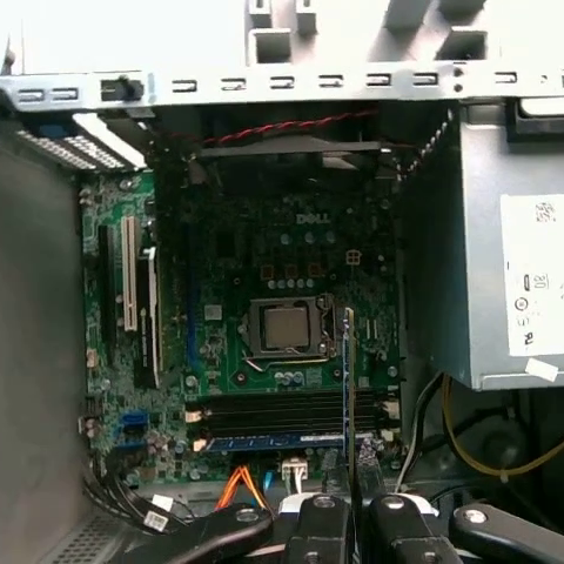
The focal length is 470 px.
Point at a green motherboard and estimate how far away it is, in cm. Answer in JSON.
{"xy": [219, 293], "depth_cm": 36.3}
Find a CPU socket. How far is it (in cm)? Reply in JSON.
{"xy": [281, 328], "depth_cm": 35.8}
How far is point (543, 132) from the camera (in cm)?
21.9
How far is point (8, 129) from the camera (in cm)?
26.3
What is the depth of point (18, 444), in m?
0.28
